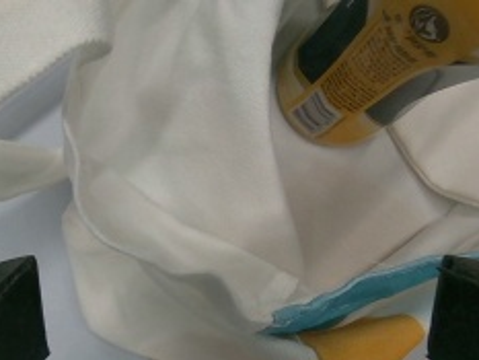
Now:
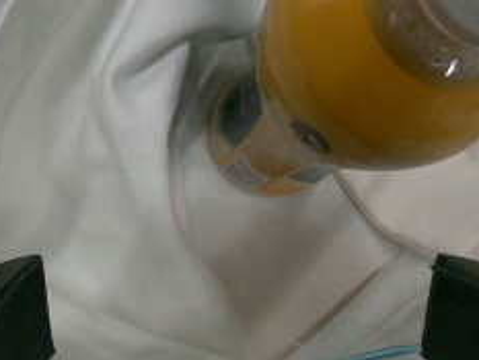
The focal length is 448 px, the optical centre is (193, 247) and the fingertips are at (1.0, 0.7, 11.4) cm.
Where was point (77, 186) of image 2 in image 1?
[170, 96]
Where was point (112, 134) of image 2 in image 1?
[219, 37]
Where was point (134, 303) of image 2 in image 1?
[216, 214]
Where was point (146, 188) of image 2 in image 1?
[249, 88]
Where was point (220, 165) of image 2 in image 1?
[287, 110]
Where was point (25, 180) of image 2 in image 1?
[115, 96]
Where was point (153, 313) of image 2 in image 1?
[233, 225]
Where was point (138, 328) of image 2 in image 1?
[218, 237]
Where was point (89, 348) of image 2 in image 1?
[172, 251]
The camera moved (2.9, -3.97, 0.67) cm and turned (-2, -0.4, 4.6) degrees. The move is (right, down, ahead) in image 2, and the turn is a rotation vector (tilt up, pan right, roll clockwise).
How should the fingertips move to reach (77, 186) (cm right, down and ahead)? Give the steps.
In image 1: (170, 96)
Lens distortion: small
Without the rotation = (170, 96) rotated by (2, 0.4, -4.6) degrees = (160, 81)
Disparity in y = 81 - 186 = -105 px
Pixels from centre = 81 - 247 = -166 px
Depth = (focal length × move down - pixels from centre × move ahead) / disparity = (448 × (-3.97) - (-166) × 0.67) / (-105) = (-1778.56 - (-111.22)) / (-105) = -1667.34 / (-105) = 15.9 cm
Right of the camera = (x - centre x) × depth / focal length = (77 - 193) × 15.9 / 448 = -4.1 cm
Down from the camera = (y - centre y) × depth / focal length = (186 - 247) × 15.9 / 448 = -2.2 cm
From the fingertips = (right, down, depth) - fingertips = (-4.1, -2.2, 15.9) - (1.0, 0.7, 11.4) = (-5.1, -2.9, 4.5) cm
If I closed now, would that point be between the fingertips? no
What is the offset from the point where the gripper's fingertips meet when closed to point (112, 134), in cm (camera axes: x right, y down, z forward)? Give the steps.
In image 1: (219, 37)
Lens distortion: small
Without the rotation = (219, 37) rotated by (2, 0.4, -4.6) degrees = (205, 16)
Disparity in y = 16 - 134 = -118 px
Pixels from centre = 16 - 247 = -231 px
Depth = (focal length × move down - pixels from centre × move ahead) / disparity = (448 × (-3.97) - (-231) × 0.67) / (-118) = (-1778.56 - (-154.77)) / (-118) = -1623.79 / (-118) = 13.8 cm
Right of the camera = (x - centre x) × depth / focal length = (112 - 193) × 13.8 / 448 = -2.5 cm
Down from the camera = (y - centre y) × depth / focal length = (134 - 247) × 13.8 / 448 = -3.5 cm
From the fingertips = (right, down, depth) - fingertips = (-2.5, -3.5, 13.8) - (1.0, 0.7, 11.4) = (-3.5, -4.2, 2.4) cm
If I closed now, would that point be between the fingertips? no
